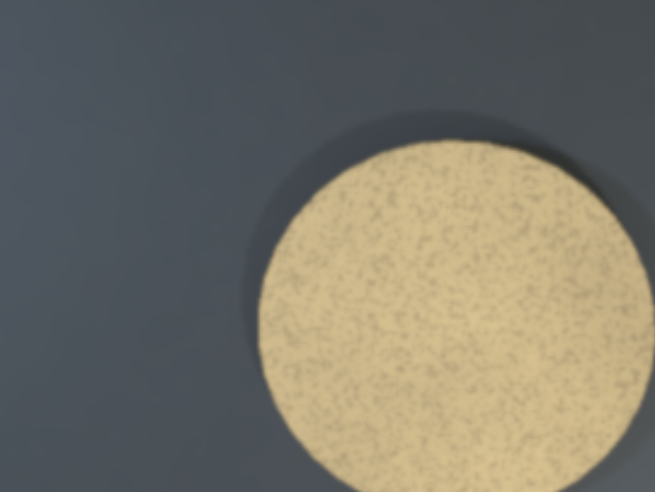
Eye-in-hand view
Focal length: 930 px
**Please verify whether the lens is less than 100mm from the coaster near (457, 328).**
Nope.

**Depth to the point at (469, 115), please.**
It's roughly 221mm from the lens.

**Can you measure the point at (369, 25) to the coaster near (457, 328)?**
Looks like 74mm.

**What's the depth of the point at (369, 25) in this frame?**
The camera is 221mm from the point at (369, 25).

**How far is the point at (195, 309) from where the picture was taken?**
Around 245mm.

**How far back from the lens is the point at (593, 287)?**
Roughly 221mm.

**What's the spatial distance between the point at (593, 287) and the point at (469, 115)?**
About 51mm.

